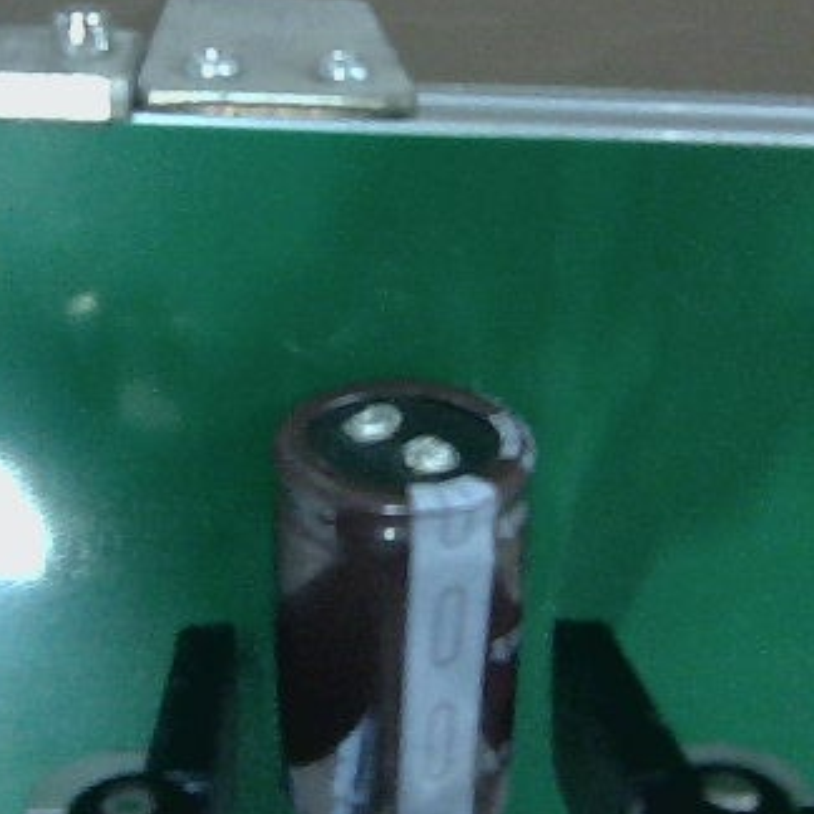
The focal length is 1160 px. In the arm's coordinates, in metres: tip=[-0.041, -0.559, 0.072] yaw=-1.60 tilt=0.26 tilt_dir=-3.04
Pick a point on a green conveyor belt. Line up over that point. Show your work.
Green conveyor belt: pixel (795, 375)
Where the gripper would land: (390, 692)
Gap right in the image ≈ 0.054 m
Gap up in the image ≈ 0.043 m
Image right, in the arm's axes = (cos(yaw), sin(yaw)) = (cos(-1.60), sin(-1.60)) = (-0.029, -1.000)
Image up, in the arm's axes = (-sin(yaw), cos(yaw)) = (1.000, -0.029)
Move = gap right · image right + gap up · image up = 0.054 · (-0.029, -1.000) + 0.043 · (1.000, -0.029) = (0.041, -0.055) m
Goal = tip + move = (-0.041, -0.559) + (0.041, -0.055) = (0.000, -0.614) m
Length of the move = √(0.041² + (-0.055)²) = 0.069 m
Lined up before moving (within 0.02 m)? 0.069 ≥ 0.02, so no
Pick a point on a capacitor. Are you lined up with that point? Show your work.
Capacitor: pixel (403, 649)
Where the gripper would land: (390, 692)
Gap right in the image ≈ -0.002 m
Gap up in the image ≈ 0.026 m
Image right, in the arm's axes = (cos(yaw), sin(yaw)) = (cos(-1.60), sin(-1.60)) = (-0.029, -1.000)
Image up, in the arm's axes = (-sin(yaw), cos(yaw)) = (1.000, -0.029)
Move = gap right · image right + gap up · image up = -0.002 · (-0.029, -1.000) + 0.026 · (1.000, -0.029) = (0.026, 0.001) m
Goal = tip + move = (-0.041, -0.559) + (0.026, 0.001) = (-0.015, -0.558) m
Length of the move = √(0.026² + 0.001²) = 0.026 m
Lined up (within 0.02 m)? 0.026 ≥ 0.02, so no
